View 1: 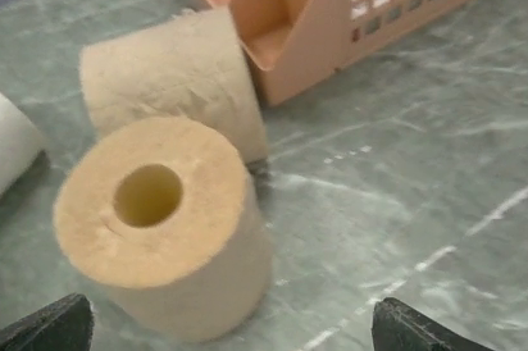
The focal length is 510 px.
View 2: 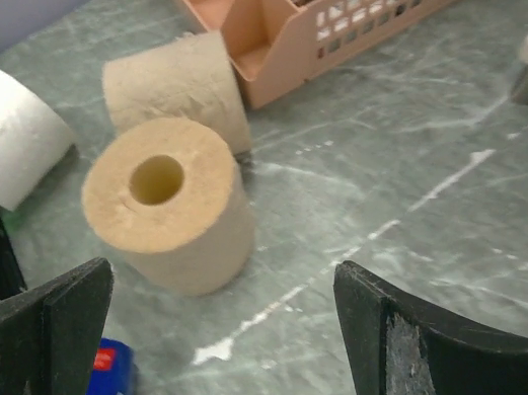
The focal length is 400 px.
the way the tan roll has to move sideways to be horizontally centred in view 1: right.
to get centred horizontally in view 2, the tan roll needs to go right.
